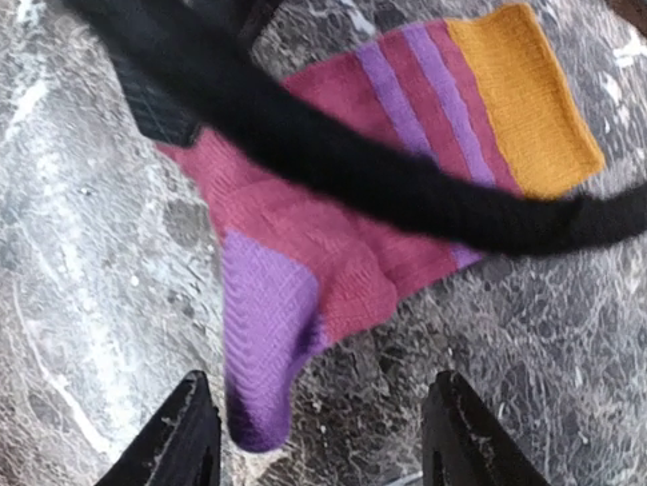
### Compute the depth of point <522, 199> in camera coordinates. Reply in plain English.
Along the camera's viewing axis, point <522, 199> is 0.162 metres out.

### Could you estimate how far point <92, 56> is from the camera? Reply in plain English.
From the viewpoint of this photo, point <92, 56> is 0.146 metres away.

### Guess how far point <624, 35> is from the lens. Reply in plain English.
Point <624, 35> appears at a camera distance of 0.190 metres.

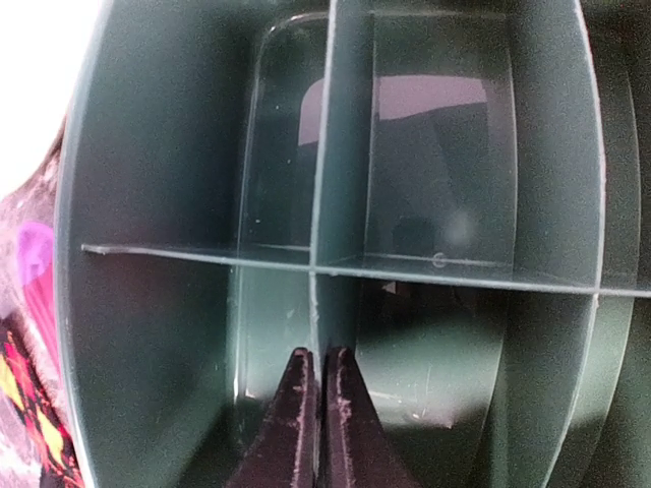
### Compute the depth of point <461, 85> in camera coordinates. Reply in plain English.
Along the camera's viewing axis, point <461, 85> is 0.123 metres out.

### Could you estimate how far point <222, 284> is from the camera? Reply in plain English.
From the viewpoint of this photo, point <222, 284> is 0.140 metres away.

### Guess how far point <375, 216> is from the lens. Reply in plain English.
Point <375, 216> appears at a camera distance of 0.132 metres.

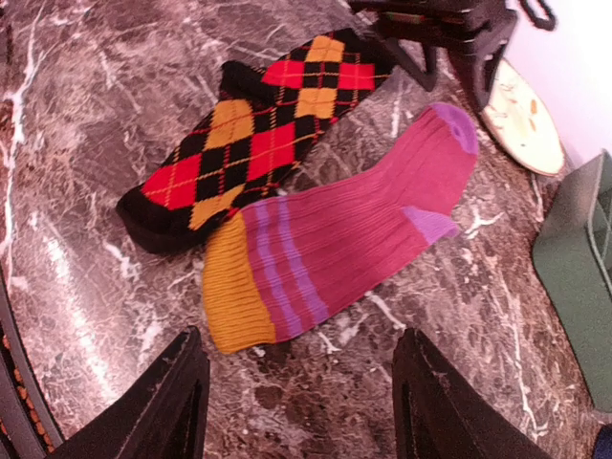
### Compute the depth of point <10, 222> in camera coordinates. Reply in plain English.
Along the camera's viewing axis, point <10, 222> is 0.160 metres out.

### Could you estimate how far point <280, 230> is from the camera? Reply in plain English.
From the viewpoint of this photo, point <280, 230> is 0.208 metres away.

### Guess how far point <402, 298> is from the lens. Reply in plain English.
Point <402, 298> appears at a camera distance of 0.228 metres.

